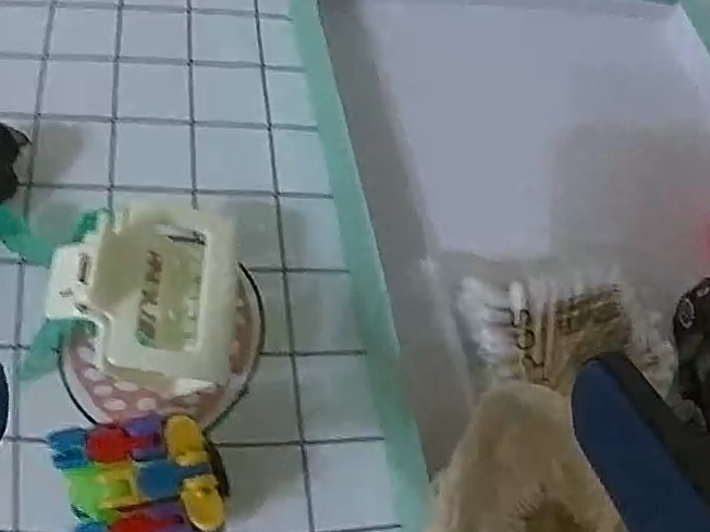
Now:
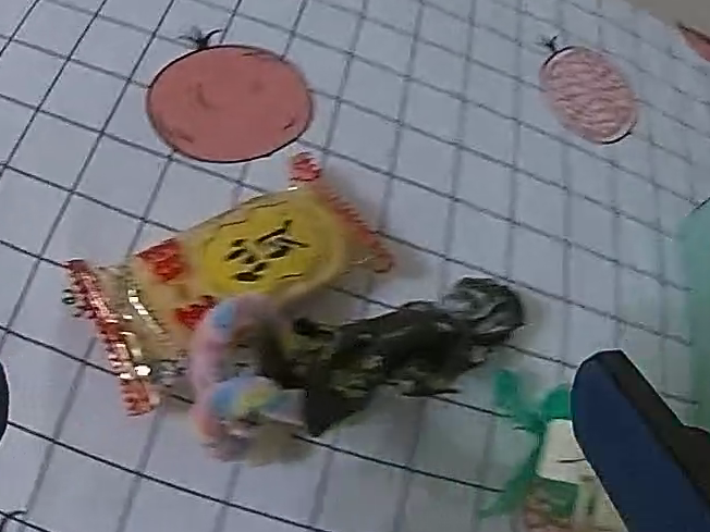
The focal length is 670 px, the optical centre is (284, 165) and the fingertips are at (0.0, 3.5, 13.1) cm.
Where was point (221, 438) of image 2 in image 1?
out of view
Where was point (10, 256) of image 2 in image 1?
out of view
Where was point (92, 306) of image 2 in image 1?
out of view
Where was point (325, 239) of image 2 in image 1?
out of view
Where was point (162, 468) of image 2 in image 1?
out of view
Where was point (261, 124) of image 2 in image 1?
out of view
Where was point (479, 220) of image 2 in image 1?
[5, 66]
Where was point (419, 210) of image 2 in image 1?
out of view
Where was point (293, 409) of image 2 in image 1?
out of view
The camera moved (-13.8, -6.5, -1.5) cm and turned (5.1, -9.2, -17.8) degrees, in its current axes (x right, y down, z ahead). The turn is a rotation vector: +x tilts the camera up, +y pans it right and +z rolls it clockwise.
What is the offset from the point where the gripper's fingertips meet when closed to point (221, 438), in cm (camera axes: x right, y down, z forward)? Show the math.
Same point in image 1: out of view, so can't triangulate
Depth: about 18.3 cm
Right of the camera: about -1.8 cm
Down from the camera: about 8.0 cm
From the fingertips = (right, down, depth) - fingertips = (-1.8, 8.0, 18.3) - (0.0, 3.5, 13.1) = (-1.8, 4.5, 5.2) cm
Between the fingers? no
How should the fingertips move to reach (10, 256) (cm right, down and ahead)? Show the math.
Same point in image 1: out of view, so can't triangulate
Depth: about 22.1 cm
Right of the camera: about -9.7 cm
Down from the camera: about 3.2 cm
From the fingertips = (right, down, depth) - fingertips = (-9.7, 3.2, 22.1) - (0.0, 3.5, 13.1) = (-9.7, -0.3, 9.0) cm
Between the fingers? no
